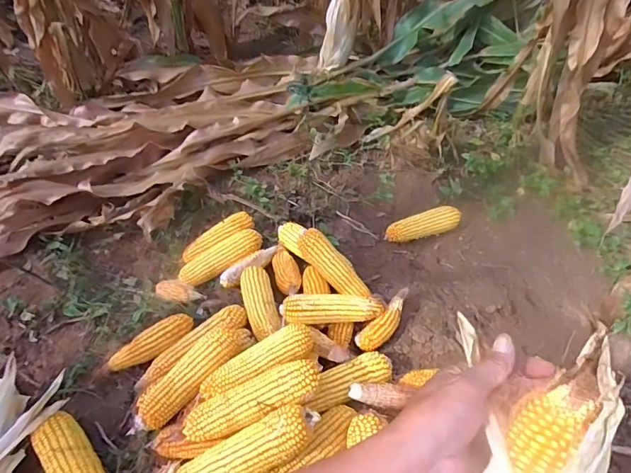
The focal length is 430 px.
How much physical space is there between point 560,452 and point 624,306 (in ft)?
2.873

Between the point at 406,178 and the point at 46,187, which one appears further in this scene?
the point at 406,178

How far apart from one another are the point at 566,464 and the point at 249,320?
0.614m

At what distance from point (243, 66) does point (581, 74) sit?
3.358ft

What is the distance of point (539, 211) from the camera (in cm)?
117.7

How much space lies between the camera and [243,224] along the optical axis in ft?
3.318

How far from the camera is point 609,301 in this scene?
38.92 inches

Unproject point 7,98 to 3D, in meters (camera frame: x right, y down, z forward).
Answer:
(-1.043, -0.467, 1.442)

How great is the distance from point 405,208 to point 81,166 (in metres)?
0.845

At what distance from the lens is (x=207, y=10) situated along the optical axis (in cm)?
152.0

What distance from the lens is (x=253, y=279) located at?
2.898 feet

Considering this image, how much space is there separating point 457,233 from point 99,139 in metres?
0.984

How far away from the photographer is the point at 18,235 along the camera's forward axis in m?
0.974

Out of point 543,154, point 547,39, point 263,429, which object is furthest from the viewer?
point 543,154

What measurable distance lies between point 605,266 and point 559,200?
22.1cm

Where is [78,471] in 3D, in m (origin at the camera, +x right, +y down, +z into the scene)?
(-0.343, 0.339, 0.615)

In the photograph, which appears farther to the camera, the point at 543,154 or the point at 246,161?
the point at 543,154

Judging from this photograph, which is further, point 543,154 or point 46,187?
point 543,154

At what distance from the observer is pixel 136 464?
650 millimetres

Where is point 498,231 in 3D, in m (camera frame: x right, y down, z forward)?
(0.490, -0.012, 1.141)

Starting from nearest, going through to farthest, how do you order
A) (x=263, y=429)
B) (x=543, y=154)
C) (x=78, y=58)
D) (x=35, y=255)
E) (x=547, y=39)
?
1. (x=263, y=429)
2. (x=35, y=255)
3. (x=547, y=39)
4. (x=543, y=154)
5. (x=78, y=58)

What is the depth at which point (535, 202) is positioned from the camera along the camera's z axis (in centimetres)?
119.4

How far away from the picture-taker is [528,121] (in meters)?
1.352
